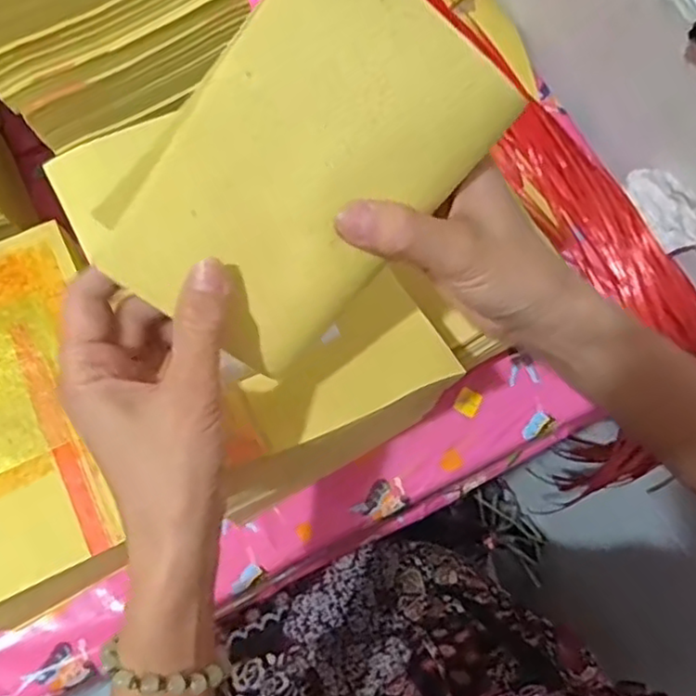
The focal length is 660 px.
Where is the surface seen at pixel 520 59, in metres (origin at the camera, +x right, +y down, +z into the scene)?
(0.153, -0.257, 0.616)

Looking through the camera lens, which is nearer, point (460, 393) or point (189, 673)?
point (189, 673)

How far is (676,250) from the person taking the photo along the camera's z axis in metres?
0.56

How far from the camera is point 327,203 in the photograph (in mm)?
282

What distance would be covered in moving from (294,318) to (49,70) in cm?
23.2

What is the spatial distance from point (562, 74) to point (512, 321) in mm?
414

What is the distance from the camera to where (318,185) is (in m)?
0.28

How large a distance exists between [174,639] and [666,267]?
0.47 metres

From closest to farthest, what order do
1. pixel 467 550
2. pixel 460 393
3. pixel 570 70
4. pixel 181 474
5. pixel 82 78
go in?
1. pixel 181 474
2. pixel 82 78
3. pixel 460 393
4. pixel 570 70
5. pixel 467 550

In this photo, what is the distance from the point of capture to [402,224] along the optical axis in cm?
27.6

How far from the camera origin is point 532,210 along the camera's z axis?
0.58 m

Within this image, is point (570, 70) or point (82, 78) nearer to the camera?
point (82, 78)

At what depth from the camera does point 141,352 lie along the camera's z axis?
0.969 feet

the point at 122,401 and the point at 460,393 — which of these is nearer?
the point at 122,401

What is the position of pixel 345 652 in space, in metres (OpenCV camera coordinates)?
(-0.003, 0.258, 0.553)

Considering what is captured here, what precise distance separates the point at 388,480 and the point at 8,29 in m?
0.38

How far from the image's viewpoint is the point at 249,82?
0.26 meters

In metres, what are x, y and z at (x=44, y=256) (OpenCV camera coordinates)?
(-0.214, -0.064, 0.458)

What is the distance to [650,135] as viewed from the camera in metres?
0.56

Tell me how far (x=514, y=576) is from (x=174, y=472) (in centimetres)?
95.7

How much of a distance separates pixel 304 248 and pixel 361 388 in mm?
109

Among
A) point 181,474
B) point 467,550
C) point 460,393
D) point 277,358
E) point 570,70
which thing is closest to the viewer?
point 181,474

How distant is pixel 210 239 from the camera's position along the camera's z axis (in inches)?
11.09
